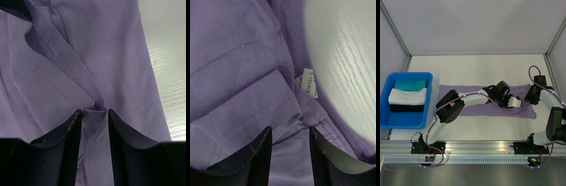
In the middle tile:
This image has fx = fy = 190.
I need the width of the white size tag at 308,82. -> 1.2 centimeters
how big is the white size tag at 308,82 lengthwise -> 2.4 centimeters
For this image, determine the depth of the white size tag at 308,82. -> 16.4 centimeters
